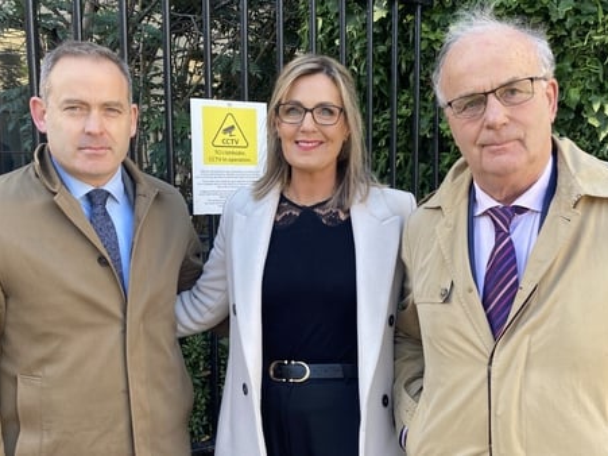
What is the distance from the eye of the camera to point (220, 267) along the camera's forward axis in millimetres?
2436

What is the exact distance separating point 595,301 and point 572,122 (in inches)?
95.1

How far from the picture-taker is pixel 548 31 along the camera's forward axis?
3.51 meters

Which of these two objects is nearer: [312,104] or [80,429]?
[80,429]

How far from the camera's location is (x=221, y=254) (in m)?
2.44

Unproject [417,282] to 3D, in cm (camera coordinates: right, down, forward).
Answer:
(37, 18, 193)

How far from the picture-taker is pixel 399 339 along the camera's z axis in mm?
2260

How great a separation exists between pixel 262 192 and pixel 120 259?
2.14ft

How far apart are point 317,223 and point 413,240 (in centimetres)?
40

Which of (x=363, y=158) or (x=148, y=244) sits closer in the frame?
(x=148, y=244)

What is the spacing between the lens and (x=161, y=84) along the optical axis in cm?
585

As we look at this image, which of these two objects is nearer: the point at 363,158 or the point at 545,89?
the point at 545,89

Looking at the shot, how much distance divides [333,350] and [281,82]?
1.03 meters

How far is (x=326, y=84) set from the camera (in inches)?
90.8

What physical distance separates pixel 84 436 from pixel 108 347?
0.28 meters

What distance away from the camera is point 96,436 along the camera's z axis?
6.20 feet

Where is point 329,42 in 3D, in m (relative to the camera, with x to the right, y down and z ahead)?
(0.17, -1.25, 4.05)

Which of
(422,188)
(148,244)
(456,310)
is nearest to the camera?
(456,310)

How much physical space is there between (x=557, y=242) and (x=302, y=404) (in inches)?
41.7

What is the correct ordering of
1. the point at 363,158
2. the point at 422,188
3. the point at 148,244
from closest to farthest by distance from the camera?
the point at 148,244 < the point at 363,158 < the point at 422,188

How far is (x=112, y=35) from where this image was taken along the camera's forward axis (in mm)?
5110

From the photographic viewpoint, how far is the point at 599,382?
155cm

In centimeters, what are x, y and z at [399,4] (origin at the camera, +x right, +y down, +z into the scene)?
(61, -141, 379)
